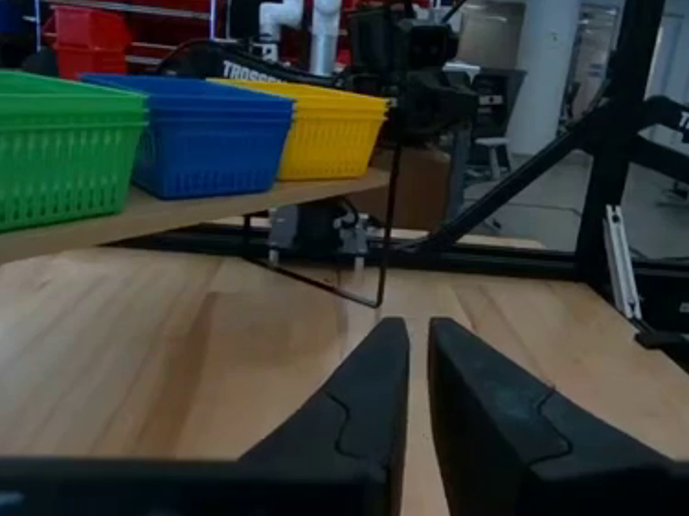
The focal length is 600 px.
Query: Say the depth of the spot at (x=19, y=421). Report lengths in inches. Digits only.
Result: 15.8
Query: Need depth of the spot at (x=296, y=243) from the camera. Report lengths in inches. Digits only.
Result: 29.5
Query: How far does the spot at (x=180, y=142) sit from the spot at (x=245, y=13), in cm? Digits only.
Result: 391.1
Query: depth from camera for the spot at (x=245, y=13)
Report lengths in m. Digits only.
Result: 3.947
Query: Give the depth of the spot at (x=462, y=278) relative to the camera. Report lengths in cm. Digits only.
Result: 75.3
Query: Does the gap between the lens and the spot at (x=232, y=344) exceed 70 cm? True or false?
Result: False.
